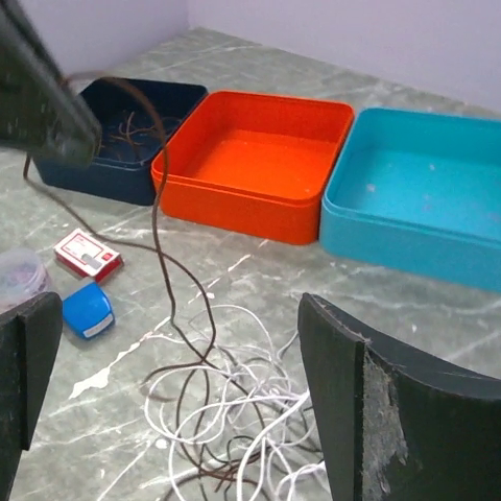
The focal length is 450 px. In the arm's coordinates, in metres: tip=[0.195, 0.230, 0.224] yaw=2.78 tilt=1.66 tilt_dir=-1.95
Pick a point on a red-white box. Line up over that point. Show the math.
Red-white box: pixel (88, 257)
Where the gripper would land: below the image
Error right in the image ≈ -0.130 m
Error up in the image ≈ 0.230 m
Image right, in the arm's axes = (cos(yaw), sin(yaw)) = (cos(2.78), sin(2.78)) = (-0.935, 0.354)
Image up, in the arm's axes = (-sin(yaw), cos(yaw)) = (-0.354, -0.935)
Move = error right * image right + error up * image up = -0.130 * (-0.935, 0.354) + 0.230 * (-0.354, -0.935) = (0.040, -0.261) m
New position = tip + move = (0.195, 0.230) + (0.040, -0.261) = (0.235, -0.031) m
Length of the move = sqrt(0.040^2 + (-0.261)^2) = 0.264 m
Lined up already (within 0.02 m)? 0.264 >= 0.02, so no
